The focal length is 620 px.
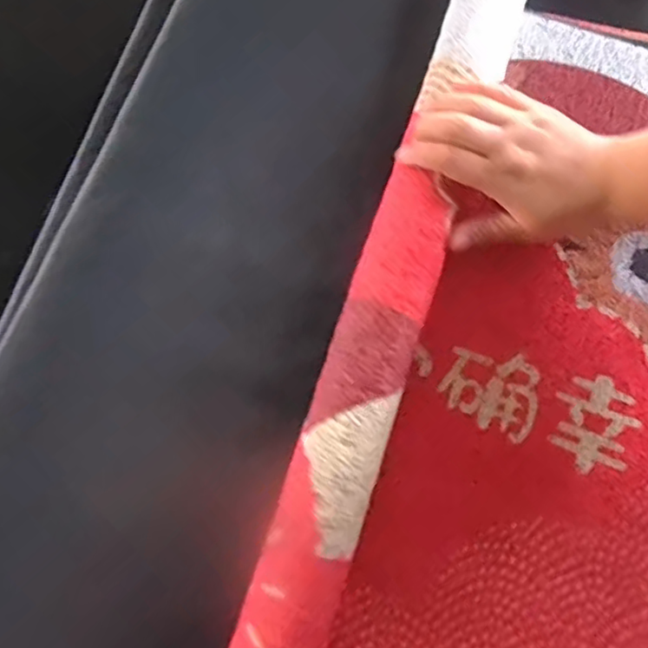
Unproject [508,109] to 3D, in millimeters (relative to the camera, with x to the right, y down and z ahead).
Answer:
(126, -146, 393)

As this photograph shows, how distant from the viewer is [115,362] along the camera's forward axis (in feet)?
1.534

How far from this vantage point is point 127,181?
1.541 ft

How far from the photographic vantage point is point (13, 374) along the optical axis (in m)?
0.467

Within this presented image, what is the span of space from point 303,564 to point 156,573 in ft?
0.352

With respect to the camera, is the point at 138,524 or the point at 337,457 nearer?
the point at 337,457

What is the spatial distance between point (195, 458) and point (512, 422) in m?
0.215

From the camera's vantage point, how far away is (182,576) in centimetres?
46.4

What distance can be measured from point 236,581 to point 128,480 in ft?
0.318

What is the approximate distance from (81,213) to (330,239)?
0.177 meters

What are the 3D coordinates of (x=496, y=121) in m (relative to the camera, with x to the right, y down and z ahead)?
(0.116, -0.136, 0.390)

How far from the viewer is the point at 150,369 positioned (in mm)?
466

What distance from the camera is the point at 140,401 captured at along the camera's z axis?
1.532ft

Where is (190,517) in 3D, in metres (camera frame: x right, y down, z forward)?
(-0.081, 0.121, 0.465)

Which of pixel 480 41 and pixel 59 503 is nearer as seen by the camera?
pixel 480 41

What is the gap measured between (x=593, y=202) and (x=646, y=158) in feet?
0.149

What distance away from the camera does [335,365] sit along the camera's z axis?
41.7cm

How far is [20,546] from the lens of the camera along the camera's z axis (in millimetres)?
463

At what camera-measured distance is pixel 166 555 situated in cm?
46.4

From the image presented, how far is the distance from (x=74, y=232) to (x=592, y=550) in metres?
0.416

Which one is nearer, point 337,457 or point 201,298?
point 337,457
